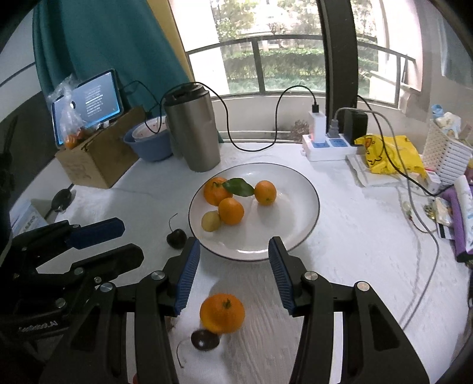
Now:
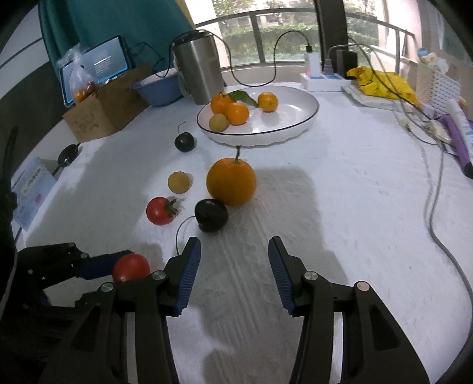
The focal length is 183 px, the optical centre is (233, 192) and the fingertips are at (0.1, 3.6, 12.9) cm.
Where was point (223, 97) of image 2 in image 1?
[218, 187]
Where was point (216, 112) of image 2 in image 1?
[210, 203]
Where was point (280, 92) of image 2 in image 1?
[279, 176]
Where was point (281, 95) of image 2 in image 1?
[281, 182]
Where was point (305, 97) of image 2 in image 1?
[307, 188]
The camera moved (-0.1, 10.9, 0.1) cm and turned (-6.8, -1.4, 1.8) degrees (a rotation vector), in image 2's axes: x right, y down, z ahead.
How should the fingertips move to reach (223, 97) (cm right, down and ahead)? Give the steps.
Same point in image 1: (218, 187)
Lens distortion: too large to triangulate
Depth by eye ≈ 25.5 cm
Right of the camera ≈ -1.5 cm
Down from the camera ≈ -14.8 cm
From the fingertips = (right, down, depth) - fingertips = (-1.5, -14.8, 25.5) - (0.1, 3.6, 12.9) = (-1.6, -18.4, 12.6) cm
Between the fingers? no
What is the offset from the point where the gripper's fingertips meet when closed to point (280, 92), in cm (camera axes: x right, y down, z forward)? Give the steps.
Same point in image 1: (279, 176)
Lens distortion: too large to triangulate
Depth by eye ≈ 27.5 cm
Right of the camera ≈ 8.0 cm
Down from the camera ≈ -17.5 cm
From the fingertips = (right, down, depth) - fingertips = (8.0, -17.5, 27.5) - (0.1, 3.6, 12.9) = (7.9, -21.1, 14.6) cm
Between the fingers? no
